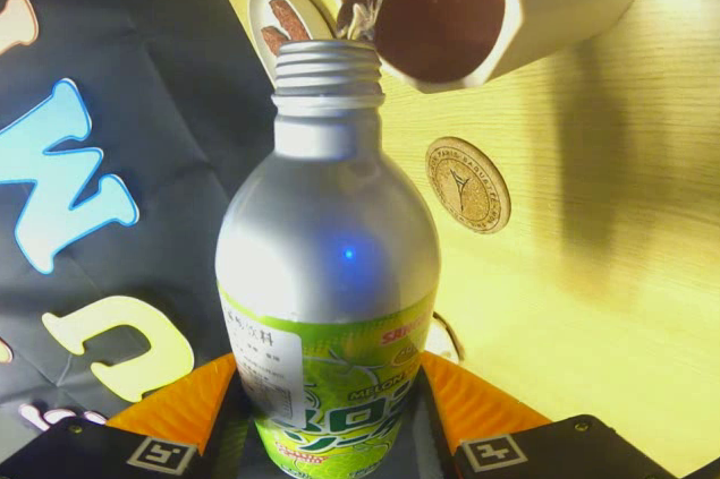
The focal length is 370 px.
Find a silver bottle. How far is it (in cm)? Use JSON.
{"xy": [327, 259], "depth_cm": 8.1}
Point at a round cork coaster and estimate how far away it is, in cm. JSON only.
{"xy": [468, 184], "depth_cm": 30.4}
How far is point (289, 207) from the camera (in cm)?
8.5
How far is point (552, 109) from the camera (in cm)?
19.3
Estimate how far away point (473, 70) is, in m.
0.106
